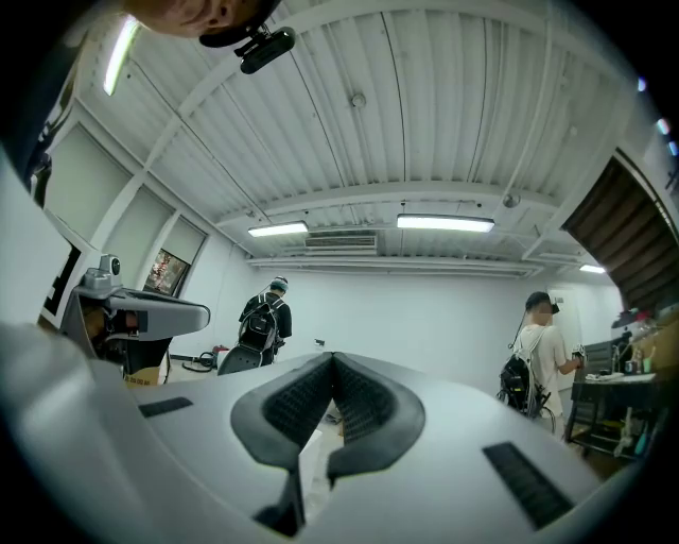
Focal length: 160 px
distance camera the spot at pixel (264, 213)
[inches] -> Roughly 83.9 inches.
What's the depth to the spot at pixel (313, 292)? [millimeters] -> Roughly 3163 millimeters.
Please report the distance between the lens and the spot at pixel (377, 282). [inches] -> Roughly 112.8 inches.
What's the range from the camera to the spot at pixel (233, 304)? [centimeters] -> Roughly 325.0 centimeters.
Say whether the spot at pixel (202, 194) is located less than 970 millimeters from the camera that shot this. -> No.
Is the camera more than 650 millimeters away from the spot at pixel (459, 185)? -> Yes.
